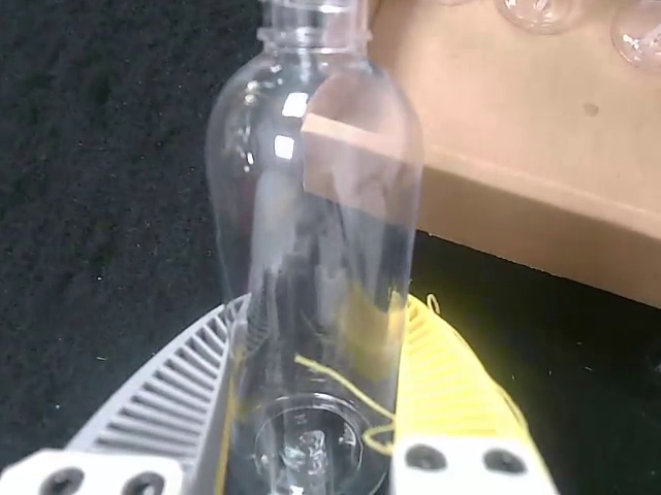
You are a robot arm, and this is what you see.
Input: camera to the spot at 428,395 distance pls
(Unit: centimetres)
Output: 9.2
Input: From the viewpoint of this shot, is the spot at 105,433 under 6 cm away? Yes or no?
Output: no
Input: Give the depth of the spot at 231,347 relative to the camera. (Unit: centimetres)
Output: 10.9
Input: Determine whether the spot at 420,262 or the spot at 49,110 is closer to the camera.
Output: spot at 420,262
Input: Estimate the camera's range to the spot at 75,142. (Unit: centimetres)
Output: 19.9
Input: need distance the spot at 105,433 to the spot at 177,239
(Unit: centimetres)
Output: 11.1
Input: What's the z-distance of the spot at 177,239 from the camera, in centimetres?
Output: 18.4
